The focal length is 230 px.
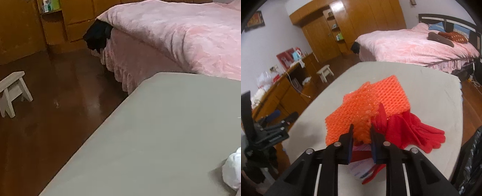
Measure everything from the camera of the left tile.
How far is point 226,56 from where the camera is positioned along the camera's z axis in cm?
62.3

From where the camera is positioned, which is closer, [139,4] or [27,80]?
[139,4]

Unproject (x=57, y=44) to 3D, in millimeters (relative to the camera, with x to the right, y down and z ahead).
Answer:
(-880, -781, 3109)

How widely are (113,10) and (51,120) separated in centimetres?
90.3

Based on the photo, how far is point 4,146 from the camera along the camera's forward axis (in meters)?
1.279

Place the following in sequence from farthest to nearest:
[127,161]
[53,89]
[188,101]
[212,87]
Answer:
[53,89] → [212,87] → [188,101] → [127,161]

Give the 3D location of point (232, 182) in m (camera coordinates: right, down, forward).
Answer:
(0.128, 0.091, 0.224)

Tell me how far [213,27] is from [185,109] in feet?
1.669

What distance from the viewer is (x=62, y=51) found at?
3.118 m

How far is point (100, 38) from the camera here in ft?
5.772

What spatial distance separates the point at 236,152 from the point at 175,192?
0.288ft

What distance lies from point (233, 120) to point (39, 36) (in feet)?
11.477

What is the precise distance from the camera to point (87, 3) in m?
2.868

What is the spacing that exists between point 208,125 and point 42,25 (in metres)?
3.278

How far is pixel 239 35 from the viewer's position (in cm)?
70.3

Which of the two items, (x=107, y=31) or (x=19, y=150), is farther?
(x=107, y=31)

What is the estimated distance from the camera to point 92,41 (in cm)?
184.2

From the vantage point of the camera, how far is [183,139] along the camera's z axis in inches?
13.03

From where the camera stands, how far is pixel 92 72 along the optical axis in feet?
7.197

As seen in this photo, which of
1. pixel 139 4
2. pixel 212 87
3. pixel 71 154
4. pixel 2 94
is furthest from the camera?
pixel 139 4

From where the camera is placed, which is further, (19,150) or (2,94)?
(2,94)

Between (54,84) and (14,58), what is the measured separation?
5.851 feet

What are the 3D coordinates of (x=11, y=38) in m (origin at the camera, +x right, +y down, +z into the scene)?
(-1.680, -1.021, 3.222)
